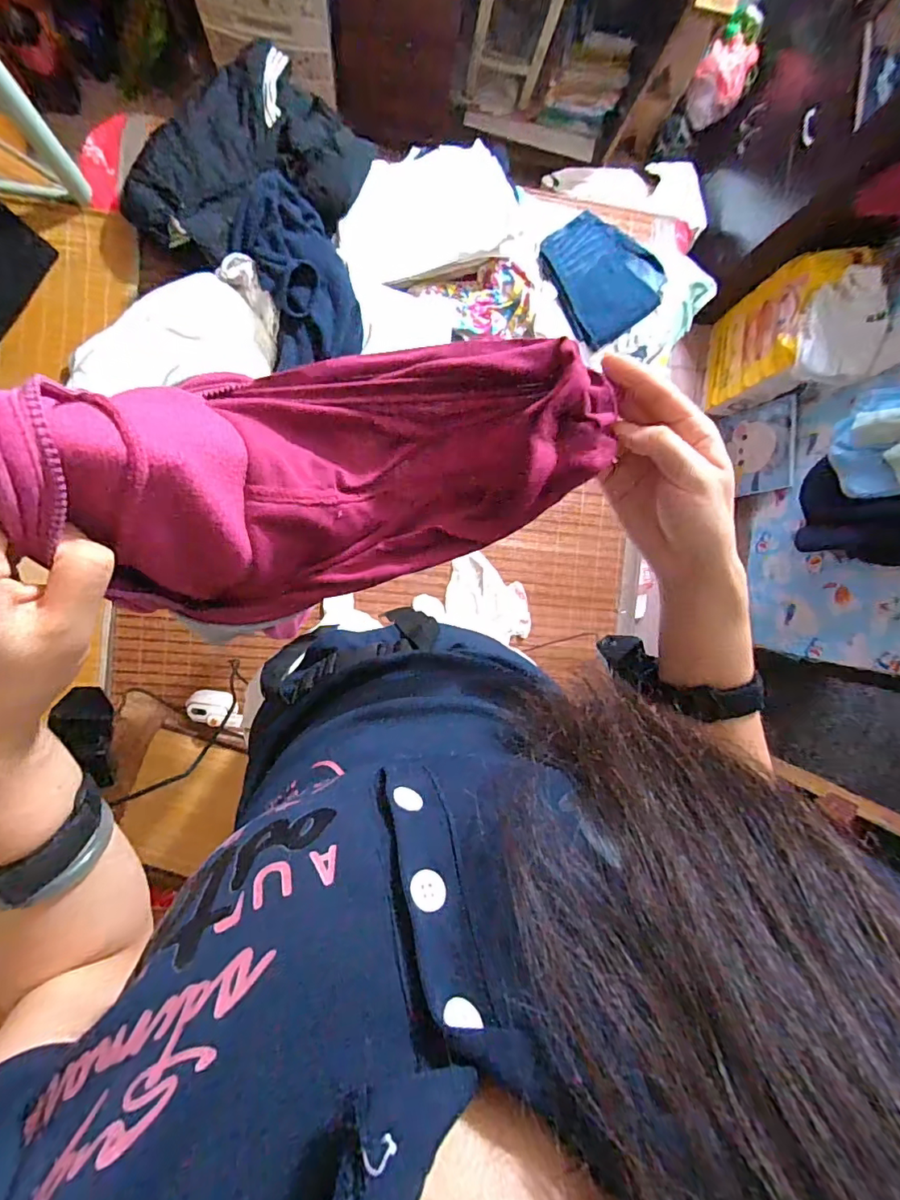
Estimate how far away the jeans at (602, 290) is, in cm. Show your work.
Opposite edges: (567, 222), (636, 324)
True size ≈ 31.3 cm
Size in the image = √((636 − 567)² + (324 − 222)²) = 123 px
Focal length ≈ 510 px
Depth = focal length × true size / size in the image = 510 × 31.3 / 123 = 129.8 cm
